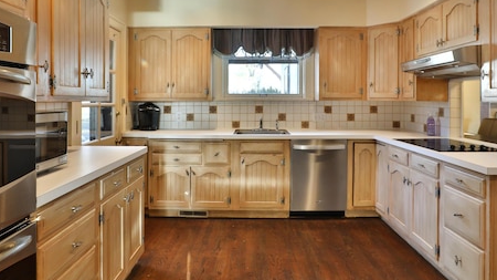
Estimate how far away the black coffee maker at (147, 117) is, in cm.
363.1
